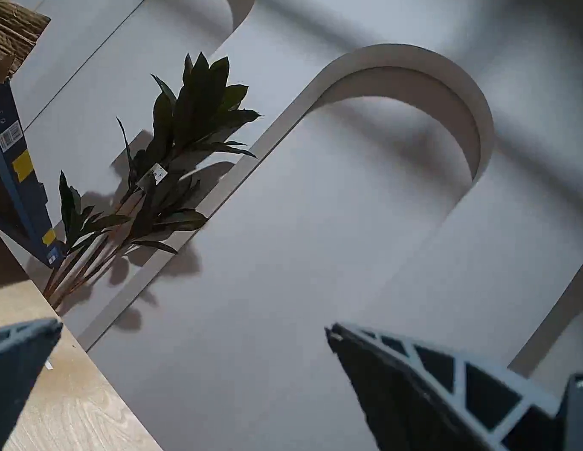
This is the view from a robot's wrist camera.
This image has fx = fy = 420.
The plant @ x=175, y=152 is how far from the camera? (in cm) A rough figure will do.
The camera is 169 centimeters from the plant @ x=175, y=152.
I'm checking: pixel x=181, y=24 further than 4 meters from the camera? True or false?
False
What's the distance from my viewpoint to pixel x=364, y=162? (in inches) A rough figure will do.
The camera is 77 inches from pixel x=364, y=162.
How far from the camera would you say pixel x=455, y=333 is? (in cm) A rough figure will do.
158 centimeters or so.
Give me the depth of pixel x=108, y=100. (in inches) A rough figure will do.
I'd estimate 86 inches.
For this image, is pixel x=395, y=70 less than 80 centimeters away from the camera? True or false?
False
